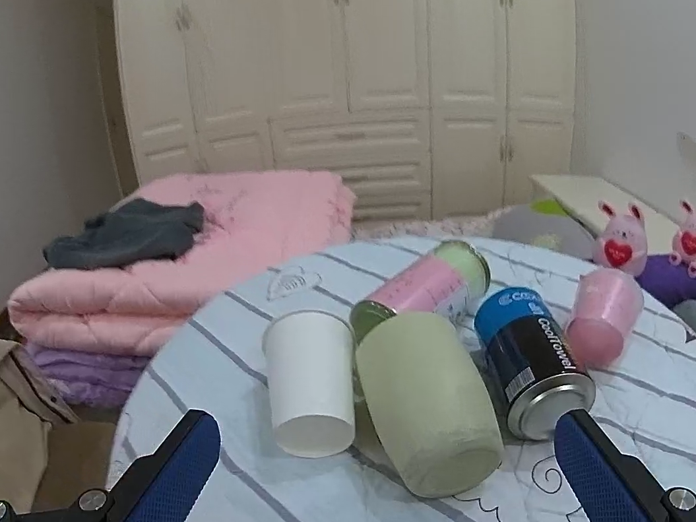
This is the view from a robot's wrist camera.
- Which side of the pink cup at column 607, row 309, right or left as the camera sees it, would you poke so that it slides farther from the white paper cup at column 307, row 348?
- left
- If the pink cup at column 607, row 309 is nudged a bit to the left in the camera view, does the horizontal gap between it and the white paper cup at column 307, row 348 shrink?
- yes
